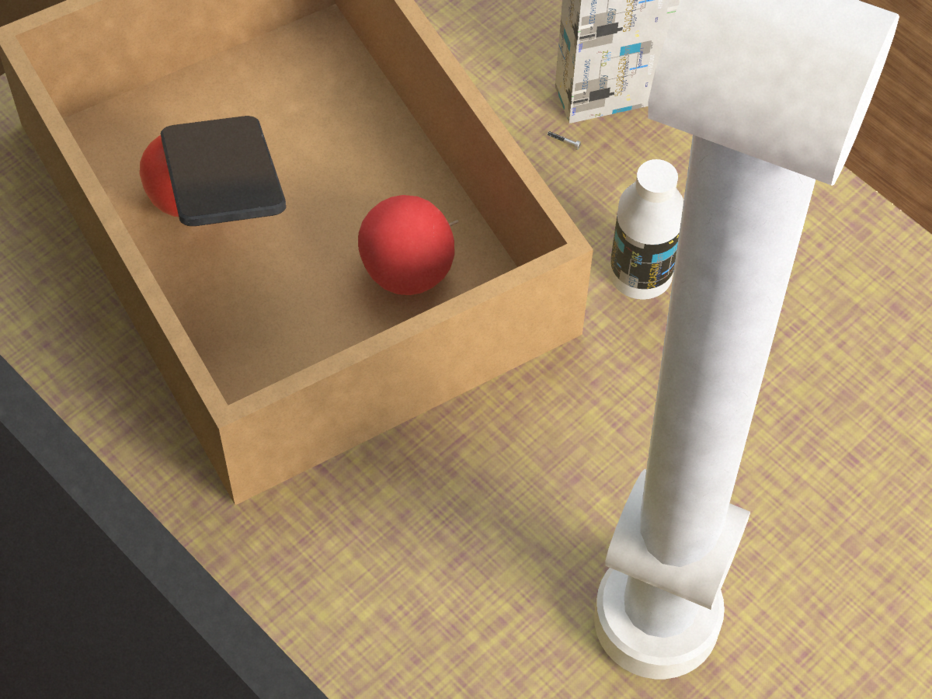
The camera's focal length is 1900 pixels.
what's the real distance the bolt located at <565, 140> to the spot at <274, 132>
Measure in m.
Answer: Roughly 0.24 m
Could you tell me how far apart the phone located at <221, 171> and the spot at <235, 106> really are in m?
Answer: Roughly 0.18 m
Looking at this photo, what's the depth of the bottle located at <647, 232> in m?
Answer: Roughly 1.41 m
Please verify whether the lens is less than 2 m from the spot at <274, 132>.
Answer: Yep
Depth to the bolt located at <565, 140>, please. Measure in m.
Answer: Roughly 1.56 m
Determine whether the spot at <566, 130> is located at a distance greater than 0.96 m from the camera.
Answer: Yep
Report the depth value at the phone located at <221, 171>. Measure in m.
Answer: Roughly 1.41 m
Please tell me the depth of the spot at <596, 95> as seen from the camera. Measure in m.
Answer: Roughly 1.56 m
